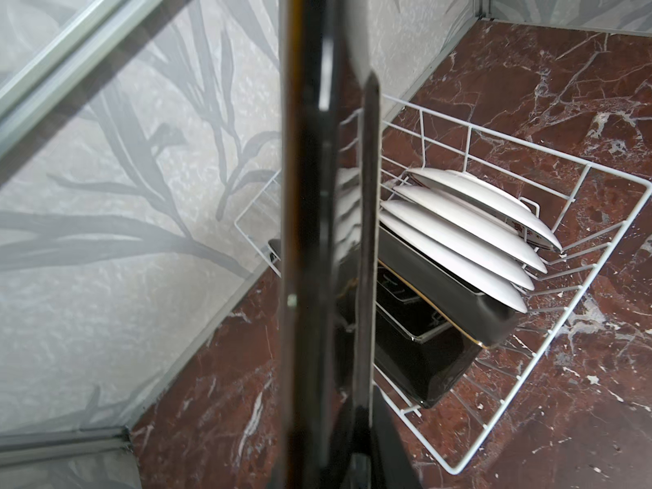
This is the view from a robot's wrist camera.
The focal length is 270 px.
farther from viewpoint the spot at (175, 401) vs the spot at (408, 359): spot at (175, 401)
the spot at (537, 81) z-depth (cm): 48
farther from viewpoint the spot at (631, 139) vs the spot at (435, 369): spot at (631, 139)
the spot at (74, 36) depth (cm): 28
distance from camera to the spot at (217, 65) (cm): 40
